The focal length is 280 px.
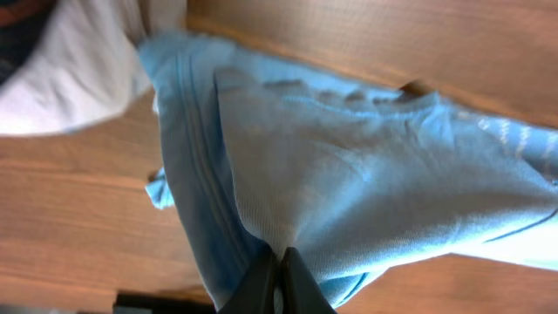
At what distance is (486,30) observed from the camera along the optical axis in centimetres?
21.5

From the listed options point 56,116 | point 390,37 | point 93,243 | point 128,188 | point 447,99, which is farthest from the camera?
point 93,243

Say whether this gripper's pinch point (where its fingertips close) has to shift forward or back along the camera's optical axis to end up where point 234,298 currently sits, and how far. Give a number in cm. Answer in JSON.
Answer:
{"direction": "back", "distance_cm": 3.6}

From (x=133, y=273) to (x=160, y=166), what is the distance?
0.591 feet

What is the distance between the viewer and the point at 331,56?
22.2 centimetres

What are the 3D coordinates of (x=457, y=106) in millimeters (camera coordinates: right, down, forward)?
(157, -45, 249)

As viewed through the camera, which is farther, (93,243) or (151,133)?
(93,243)

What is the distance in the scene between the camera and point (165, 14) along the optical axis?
0.187 m

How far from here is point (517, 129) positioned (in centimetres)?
26.0

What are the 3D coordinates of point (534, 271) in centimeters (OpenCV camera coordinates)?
(35.2, 15.7, 38.7)

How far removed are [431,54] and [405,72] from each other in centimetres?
2.2

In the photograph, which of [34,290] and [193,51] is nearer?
[193,51]

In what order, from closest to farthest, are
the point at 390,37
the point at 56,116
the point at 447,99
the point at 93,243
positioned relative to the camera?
the point at 56,116 → the point at 390,37 → the point at 447,99 → the point at 93,243

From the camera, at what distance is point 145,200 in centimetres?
29.4

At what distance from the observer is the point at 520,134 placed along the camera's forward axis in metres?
0.262

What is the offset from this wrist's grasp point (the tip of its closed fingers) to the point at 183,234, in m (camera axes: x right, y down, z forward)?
(-0.109, 0.054, 0.229)

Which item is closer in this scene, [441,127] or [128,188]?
[441,127]

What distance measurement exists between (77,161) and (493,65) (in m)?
0.377

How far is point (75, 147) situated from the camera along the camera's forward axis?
0.258 meters

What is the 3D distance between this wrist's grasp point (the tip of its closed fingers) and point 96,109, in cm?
16.2

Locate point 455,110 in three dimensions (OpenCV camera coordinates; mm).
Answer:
(156, -42, 249)

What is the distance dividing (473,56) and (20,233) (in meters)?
0.485

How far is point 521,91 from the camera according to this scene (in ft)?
0.798

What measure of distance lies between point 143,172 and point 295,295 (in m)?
0.255

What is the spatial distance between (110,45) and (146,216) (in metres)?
0.198

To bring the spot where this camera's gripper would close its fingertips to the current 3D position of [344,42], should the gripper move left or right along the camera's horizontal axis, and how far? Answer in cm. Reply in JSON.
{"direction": "right", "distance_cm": 5.1}

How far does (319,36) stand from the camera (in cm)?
21.4
